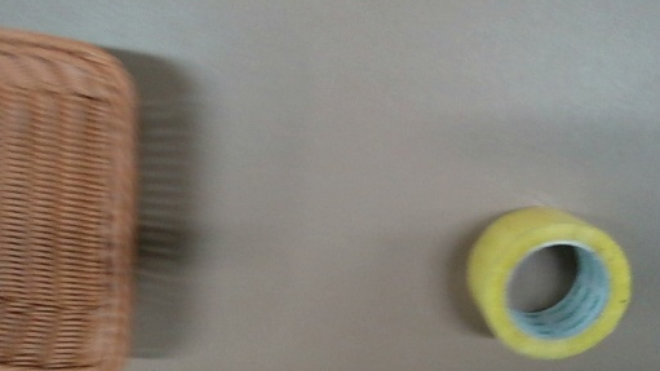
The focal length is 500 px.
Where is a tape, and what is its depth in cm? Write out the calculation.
Pixel: (566, 328)
Edge pixels: (473, 247), (619, 321)
Size in pixels = sqrt((619 - 473)**2 + (321 - 247)**2) = 164 px
Real size ~ 12.2 cm
Depth = focal length * real size / size in pixels = 500 * 12.2 / 164 = 37.2 cm
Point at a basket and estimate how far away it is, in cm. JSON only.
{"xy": [35, 109], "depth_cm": 36.8}
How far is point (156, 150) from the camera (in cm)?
38.2
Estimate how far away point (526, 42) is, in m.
0.372
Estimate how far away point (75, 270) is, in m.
0.398
